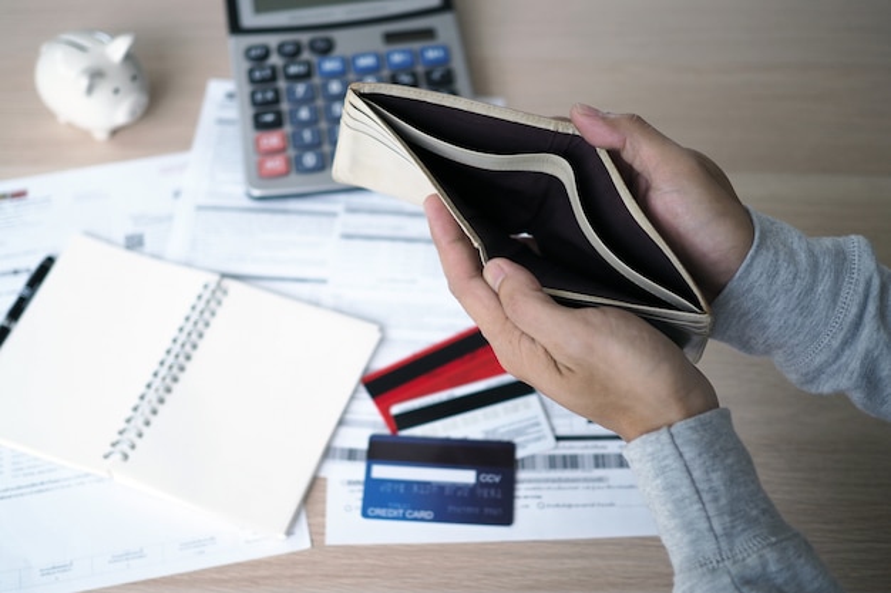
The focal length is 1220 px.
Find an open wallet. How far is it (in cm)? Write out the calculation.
Position in the image: (524, 199)
Edge pixels: (348, 94), (709, 310)
Size in the image = sqrt((709 - 348)^2 + (310 - 94)^2) = 421 px
Physical size ≈ 19.9 cm
Depth = focal length * physical size / size in the image = 1220 * 19.9 / 421 = 57.7 cm
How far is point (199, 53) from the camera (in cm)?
77.2
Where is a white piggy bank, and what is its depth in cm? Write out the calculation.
Position in the image: (91, 81)
Edge pixels: (40, 50), (144, 111)
Size in the image = sqrt((144 - 40)^2 + (111 - 50)^2) = 121 px
Physical size ≈ 6.9 cm
Depth = focal length * physical size / size in the image = 1220 * 6.9 / 121 = 69.6 cm
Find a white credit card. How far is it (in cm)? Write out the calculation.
Position in the image: (480, 414)
Edge pixels: (390, 410), (548, 420)
Size in the image = sqrt((548 - 390)^2 + (420 - 410)^2) = 158 px
Physical size ≈ 8.6 cm
Depth = focal length * physical size / size in the image = 1220 * 8.6 / 158 = 66.4 cm
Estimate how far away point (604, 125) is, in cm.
59.7
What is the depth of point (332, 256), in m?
0.708
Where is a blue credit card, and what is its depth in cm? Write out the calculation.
Position in the image: (440, 479)
Edge pixels: (365, 477), (514, 482)
Size in the image = sqrt((514 - 365)^2 + (482 - 477)^2) = 149 px
Physical size ≈ 7.9 cm
Depth = focal length * physical size / size in the image = 1220 * 7.9 / 149 = 64.7 cm
